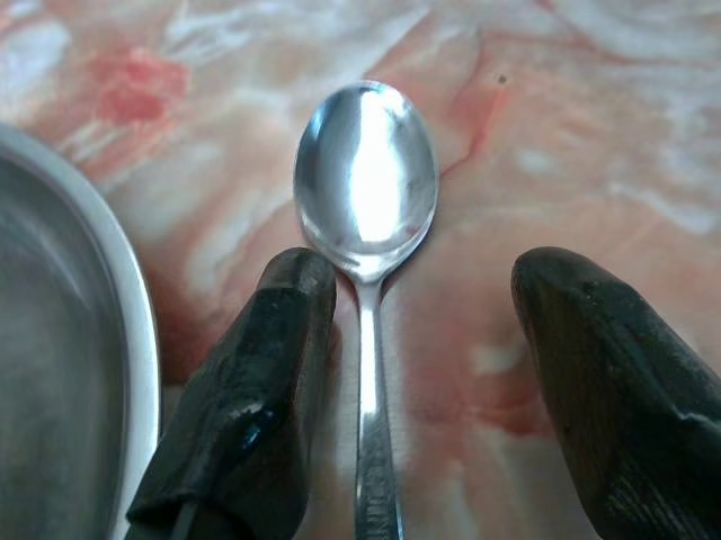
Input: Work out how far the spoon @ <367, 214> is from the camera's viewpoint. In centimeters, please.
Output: It's roughly 12.1 centimeters from the lens.
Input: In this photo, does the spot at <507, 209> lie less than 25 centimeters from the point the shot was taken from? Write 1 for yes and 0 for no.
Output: 1
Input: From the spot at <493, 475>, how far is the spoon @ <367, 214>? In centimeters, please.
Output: About 6.9 centimeters, straight-line.
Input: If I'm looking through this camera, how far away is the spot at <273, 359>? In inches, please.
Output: The depth is 2.4 inches.
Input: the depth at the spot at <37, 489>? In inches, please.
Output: Looks like 3.6 inches.
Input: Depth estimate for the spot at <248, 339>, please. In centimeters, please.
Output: Roughly 6.5 centimeters from the viewpoint.
